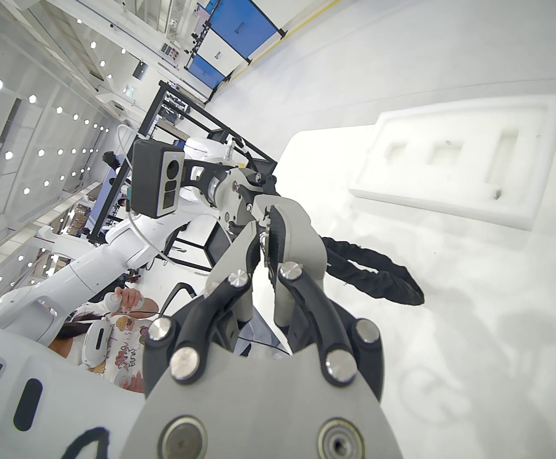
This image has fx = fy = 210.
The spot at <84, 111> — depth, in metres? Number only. 5.285
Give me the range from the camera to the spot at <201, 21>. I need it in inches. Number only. 159.7
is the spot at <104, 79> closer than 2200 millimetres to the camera no
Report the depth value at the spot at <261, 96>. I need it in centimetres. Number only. 323.9
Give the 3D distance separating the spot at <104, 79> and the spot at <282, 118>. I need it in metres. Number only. 6.083
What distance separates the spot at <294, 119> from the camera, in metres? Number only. 2.137
